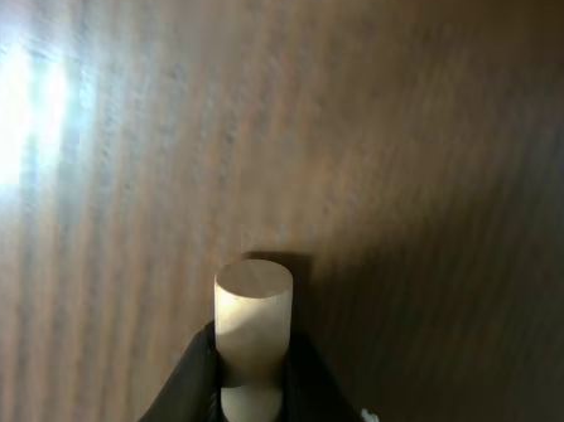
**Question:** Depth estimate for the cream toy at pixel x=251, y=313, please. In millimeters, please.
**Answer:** ~78 mm

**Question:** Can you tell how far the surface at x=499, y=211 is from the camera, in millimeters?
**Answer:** ~94 mm

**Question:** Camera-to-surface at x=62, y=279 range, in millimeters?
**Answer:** ~87 mm

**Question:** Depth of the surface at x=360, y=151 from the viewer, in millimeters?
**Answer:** ~86 mm

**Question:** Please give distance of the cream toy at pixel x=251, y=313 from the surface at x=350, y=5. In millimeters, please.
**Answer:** ~61 mm

